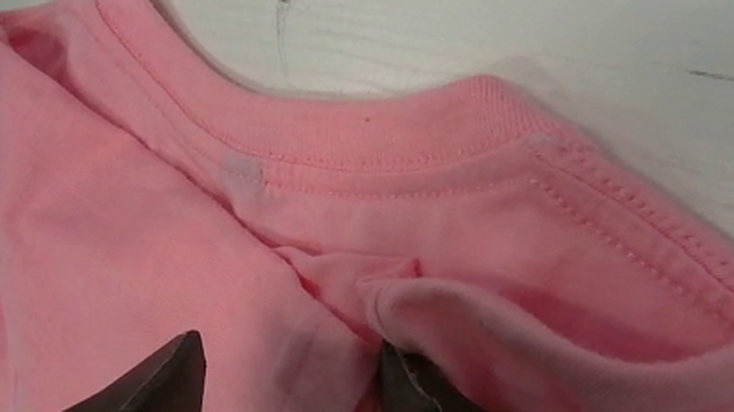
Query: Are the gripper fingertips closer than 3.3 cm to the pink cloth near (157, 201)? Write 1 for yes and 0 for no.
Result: 0
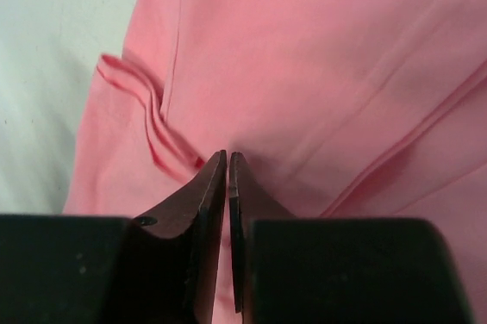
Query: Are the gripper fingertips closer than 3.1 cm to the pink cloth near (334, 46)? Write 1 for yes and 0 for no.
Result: 0
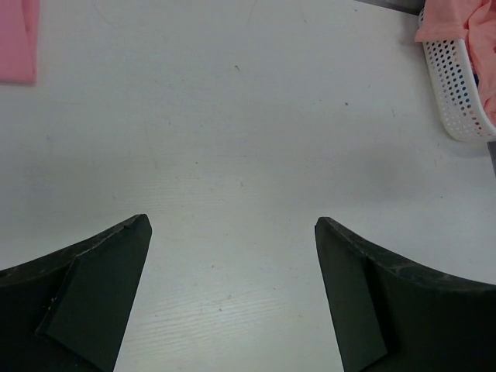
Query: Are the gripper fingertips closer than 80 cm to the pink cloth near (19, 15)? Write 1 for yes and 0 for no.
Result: 1
